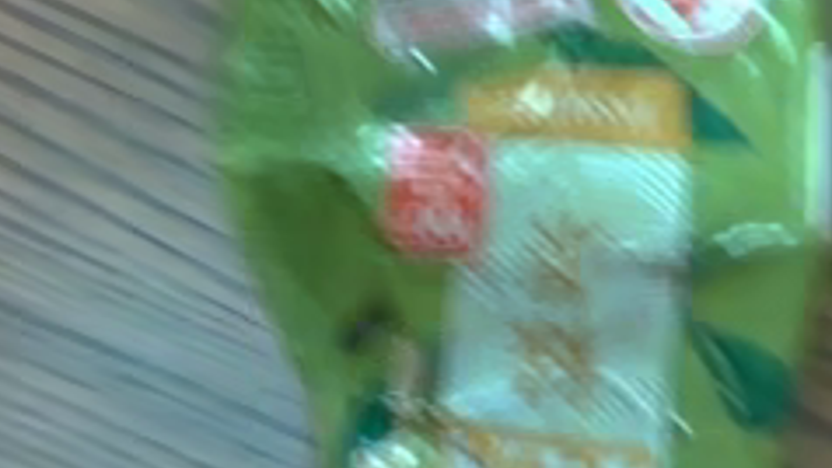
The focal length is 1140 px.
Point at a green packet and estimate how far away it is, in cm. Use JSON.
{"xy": [533, 92], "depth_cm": 11.7}
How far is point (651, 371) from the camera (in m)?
0.121
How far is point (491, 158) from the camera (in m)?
0.120
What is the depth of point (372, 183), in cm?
12.5
